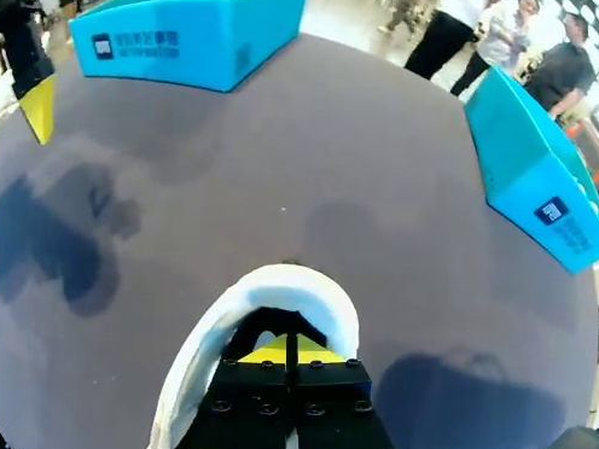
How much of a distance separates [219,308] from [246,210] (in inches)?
5.32

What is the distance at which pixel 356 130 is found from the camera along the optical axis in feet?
1.02

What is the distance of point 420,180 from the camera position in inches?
11.54

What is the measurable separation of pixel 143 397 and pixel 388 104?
0.48m

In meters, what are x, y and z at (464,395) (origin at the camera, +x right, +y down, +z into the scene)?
(0.174, 0.173, 0.177)

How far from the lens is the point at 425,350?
19.6 cm

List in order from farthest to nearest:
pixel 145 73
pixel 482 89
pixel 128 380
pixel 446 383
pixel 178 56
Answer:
pixel 482 89 → pixel 145 73 → pixel 178 56 → pixel 446 383 → pixel 128 380

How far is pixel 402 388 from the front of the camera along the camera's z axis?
0.18m

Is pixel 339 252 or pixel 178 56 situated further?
pixel 178 56

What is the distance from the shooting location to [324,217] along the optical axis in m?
0.24

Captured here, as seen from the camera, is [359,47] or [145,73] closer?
[145,73]

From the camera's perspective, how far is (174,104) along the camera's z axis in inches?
11.18

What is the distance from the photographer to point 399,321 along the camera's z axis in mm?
205

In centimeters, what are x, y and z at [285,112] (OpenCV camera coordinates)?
(-1.7, -14.3, 30.3)

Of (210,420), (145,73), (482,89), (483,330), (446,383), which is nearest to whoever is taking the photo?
(210,420)

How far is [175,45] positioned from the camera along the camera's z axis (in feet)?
0.81

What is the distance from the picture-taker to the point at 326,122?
1.012ft

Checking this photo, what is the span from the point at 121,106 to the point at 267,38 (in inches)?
9.68

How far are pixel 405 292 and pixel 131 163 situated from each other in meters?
0.32

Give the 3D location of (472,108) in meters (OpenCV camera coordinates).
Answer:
(0.368, -0.255, 0.408)

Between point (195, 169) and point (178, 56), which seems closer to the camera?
point (195, 169)

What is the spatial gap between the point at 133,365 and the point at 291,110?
32.8cm

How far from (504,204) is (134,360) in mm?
482
